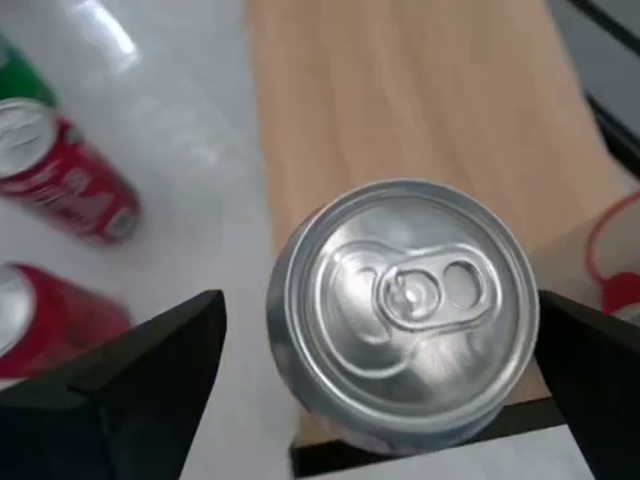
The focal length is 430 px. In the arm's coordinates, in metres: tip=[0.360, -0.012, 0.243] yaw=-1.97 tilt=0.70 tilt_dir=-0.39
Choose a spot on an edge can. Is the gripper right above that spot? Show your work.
Edge can: at (402, 314)
Spot straight below the gripper: (384, 312)
Offset right in the picture ≈ 0.002 m
Offset up in the picture ≈ -0.003 m
Picture right, in the arm's axes = (cos(yaw), sin(yaw)) = (cos(-1.97), sin(-1.97)) = (-0.389, -0.921)
Picture up, in the arm's axes = (-sin(yaw), cos(yaw)) = (0.921, -0.389)
Move = offset right · picture right + offset up · picture up = 0.002 · (-0.389, -0.921) + (-0.003) · (0.921, -0.389) = (-0.004, -0.001) m
Goal = tip + move = (0.360, -0.012) + (-0.004, -0.001) = (0.356, -0.013) m
Length of the move = √((-0.004)² + (-0.001)²) = 0.004 m
Lined up (within 0.02 m)? 0.004 < 0.02, so yes
